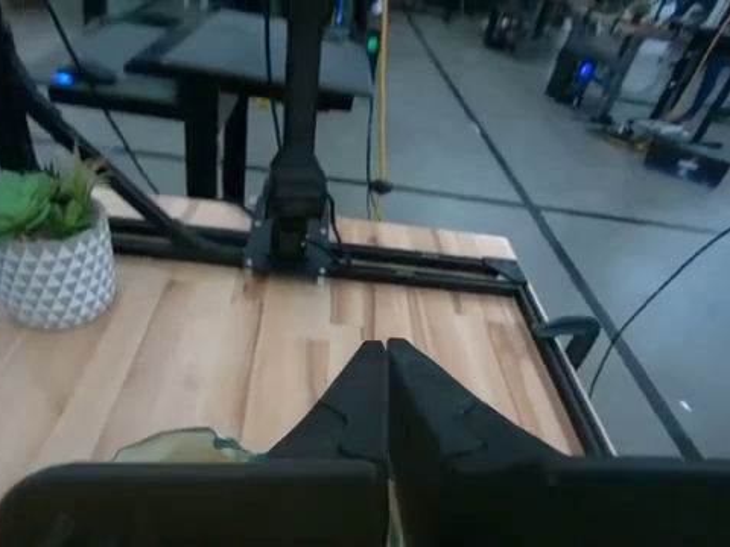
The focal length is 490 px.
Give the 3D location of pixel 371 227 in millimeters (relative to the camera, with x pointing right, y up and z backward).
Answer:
(11, 83, -886)

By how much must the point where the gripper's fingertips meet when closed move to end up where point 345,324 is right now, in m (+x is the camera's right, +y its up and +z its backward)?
(-0.031, -0.050, -0.562)

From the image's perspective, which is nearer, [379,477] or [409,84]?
[379,477]

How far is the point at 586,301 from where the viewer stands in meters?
2.382

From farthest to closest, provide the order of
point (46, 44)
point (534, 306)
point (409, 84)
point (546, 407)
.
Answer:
point (409, 84) → point (46, 44) → point (534, 306) → point (546, 407)

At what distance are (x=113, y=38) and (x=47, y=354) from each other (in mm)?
1123

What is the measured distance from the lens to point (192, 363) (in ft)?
1.866

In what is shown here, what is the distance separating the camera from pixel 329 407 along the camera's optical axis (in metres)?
0.072

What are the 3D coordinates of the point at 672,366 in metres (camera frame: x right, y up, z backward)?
(1.282, -0.391, -2.106)

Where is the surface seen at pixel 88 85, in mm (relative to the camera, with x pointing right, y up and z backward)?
(-600, 408, -1032)

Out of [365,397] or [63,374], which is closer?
[365,397]

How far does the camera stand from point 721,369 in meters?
2.158

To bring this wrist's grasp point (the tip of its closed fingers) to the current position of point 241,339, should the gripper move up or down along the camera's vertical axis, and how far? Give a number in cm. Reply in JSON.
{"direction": "down", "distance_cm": 6.5}

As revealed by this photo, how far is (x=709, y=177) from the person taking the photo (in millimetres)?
3996

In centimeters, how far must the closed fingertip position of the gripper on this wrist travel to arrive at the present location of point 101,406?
49.7

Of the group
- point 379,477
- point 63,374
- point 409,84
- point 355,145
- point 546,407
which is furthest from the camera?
point 409,84

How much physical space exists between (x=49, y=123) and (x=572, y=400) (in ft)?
2.392

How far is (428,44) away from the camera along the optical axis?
6.470 m

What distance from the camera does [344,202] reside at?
2.769 metres

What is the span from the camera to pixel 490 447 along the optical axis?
0.062 metres

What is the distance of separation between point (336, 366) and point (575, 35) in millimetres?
5749

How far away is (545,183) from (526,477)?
369.9 centimetres

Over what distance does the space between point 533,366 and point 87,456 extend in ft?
1.776

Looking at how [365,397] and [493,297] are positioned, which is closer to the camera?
[365,397]

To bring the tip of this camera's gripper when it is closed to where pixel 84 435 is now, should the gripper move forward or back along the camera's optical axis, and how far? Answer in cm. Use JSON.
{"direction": "forward", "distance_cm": 36.1}

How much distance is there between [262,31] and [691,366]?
211.9 centimetres

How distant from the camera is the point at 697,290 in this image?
2.656m
